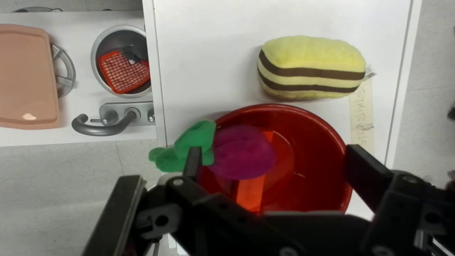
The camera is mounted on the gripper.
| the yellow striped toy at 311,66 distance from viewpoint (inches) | 8 |
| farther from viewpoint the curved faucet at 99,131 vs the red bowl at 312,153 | curved faucet |
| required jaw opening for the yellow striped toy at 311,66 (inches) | 2 |
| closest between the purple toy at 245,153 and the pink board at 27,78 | purple toy |
